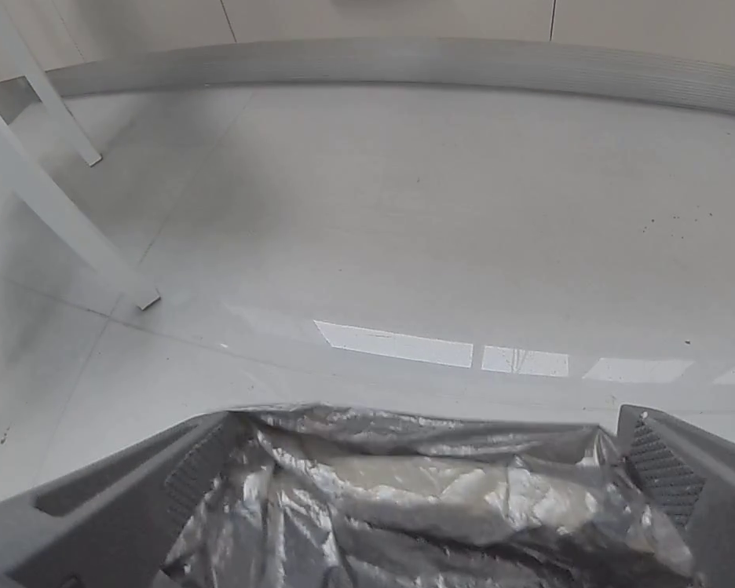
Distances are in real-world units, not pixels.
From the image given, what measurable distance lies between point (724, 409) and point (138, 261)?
656 mm

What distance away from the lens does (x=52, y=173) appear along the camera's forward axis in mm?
647

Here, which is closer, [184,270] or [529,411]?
[529,411]

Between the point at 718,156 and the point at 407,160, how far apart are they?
0.43 metres

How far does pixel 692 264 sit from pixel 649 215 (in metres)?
0.08

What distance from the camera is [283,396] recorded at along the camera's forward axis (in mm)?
372

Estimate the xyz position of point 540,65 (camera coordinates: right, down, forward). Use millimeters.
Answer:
(244, -319, 483)

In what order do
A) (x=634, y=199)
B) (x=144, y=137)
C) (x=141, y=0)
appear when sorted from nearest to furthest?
(x=634, y=199) < (x=141, y=0) < (x=144, y=137)

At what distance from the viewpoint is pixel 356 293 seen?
414 mm

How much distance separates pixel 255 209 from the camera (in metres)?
0.50

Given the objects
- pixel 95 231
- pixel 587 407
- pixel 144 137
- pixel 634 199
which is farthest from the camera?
pixel 144 137

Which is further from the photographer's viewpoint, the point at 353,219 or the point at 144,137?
the point at 144,137

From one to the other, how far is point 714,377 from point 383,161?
0.44 m

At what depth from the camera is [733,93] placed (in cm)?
40.3

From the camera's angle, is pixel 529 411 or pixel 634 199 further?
pixel 634 199

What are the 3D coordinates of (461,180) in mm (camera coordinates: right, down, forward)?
(112, -134, 465)

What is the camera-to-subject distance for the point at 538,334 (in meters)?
0.36

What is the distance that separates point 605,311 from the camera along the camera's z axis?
35.1 cm

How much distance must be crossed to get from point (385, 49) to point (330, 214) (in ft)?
0.92

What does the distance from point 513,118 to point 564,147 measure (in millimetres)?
88

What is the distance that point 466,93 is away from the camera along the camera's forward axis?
55.1cm

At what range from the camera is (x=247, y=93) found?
65.3cm

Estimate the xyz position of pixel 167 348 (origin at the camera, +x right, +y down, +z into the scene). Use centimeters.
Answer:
(-21.1, 6.2, 42.0)
